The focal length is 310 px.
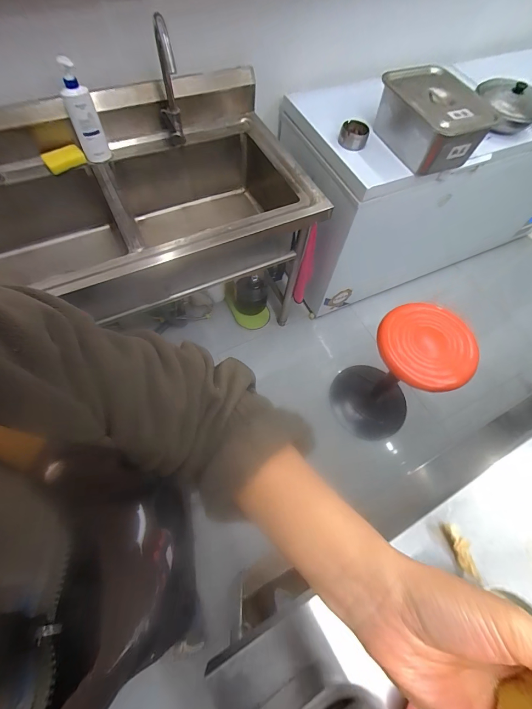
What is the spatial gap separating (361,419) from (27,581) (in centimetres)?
139.4

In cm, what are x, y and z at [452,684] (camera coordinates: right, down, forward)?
(9.5, 16.9, 16.0)

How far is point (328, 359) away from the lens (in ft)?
5.643

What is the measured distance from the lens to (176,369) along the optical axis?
0.253 meters

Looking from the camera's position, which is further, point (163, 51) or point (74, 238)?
point (74, 238)

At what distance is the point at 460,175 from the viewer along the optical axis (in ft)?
3.745

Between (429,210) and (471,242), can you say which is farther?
(471,242)

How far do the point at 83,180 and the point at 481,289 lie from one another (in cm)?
246.0

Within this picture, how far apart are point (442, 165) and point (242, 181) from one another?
0.709 metres

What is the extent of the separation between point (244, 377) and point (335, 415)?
123.1 centimetres

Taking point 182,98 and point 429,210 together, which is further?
point 429,210

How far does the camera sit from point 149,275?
0.874 m

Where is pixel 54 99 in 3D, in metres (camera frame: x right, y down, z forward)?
(-0.554, -0.670, 0.821)

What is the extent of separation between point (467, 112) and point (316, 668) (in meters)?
1.399

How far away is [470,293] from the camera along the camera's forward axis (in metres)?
2.154

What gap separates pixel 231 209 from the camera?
4.189 ft

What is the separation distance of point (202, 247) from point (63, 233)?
58.7cm

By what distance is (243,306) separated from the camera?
1.569m

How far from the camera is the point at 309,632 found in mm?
496

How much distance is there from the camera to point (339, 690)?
0.358 m

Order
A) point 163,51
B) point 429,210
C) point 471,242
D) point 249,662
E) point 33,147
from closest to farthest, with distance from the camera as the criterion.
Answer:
1. point 249,662
2. point 163,51
3. point 33,147
4. point 429,210
5. point 471,242

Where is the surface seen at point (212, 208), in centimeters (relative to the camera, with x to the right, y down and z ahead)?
(-21.3, -58.3, 124.9)

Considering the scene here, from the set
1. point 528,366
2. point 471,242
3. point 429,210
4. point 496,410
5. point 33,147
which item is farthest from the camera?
point 471,242
